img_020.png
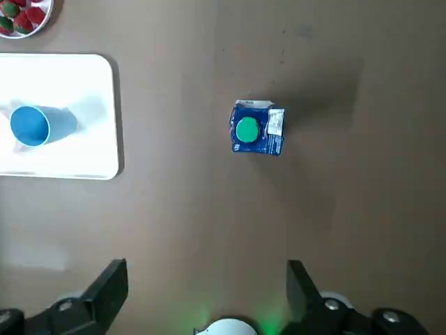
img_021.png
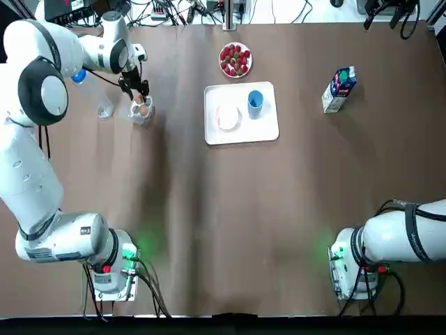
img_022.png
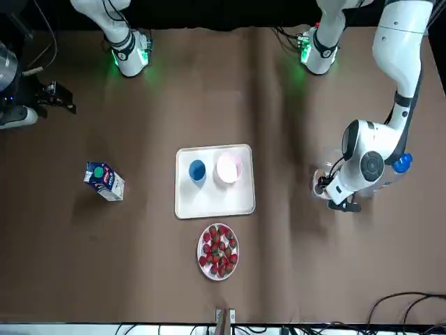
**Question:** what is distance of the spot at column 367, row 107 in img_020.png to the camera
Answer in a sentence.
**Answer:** From where the picture was taken, the spot at column 367, row 107 in img_020.png is about 54.4 centimetres away.

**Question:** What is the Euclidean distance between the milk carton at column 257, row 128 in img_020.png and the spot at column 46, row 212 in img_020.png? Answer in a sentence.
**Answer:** A string stretched from the milk carton at column 257, row 128 in img_020.png to the spot at column 46, row 212 in img_020.png would measure 57.4 centimetres.

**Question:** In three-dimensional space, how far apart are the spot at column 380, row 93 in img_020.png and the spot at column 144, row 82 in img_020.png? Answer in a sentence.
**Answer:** A straight line from the spot at column 380, row 93 in img_020.png to the spot at column 144, row 82 in img_020.png would be 48.1 centimetres long.

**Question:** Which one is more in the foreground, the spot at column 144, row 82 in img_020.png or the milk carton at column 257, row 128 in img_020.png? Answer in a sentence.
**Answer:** For the spot at column 144, row 82 in img_020.png versus the milk carton at column 257, row 128 in img_020.png, closer to the camera is the milk carton at column 257, row 128 in img_020.png.

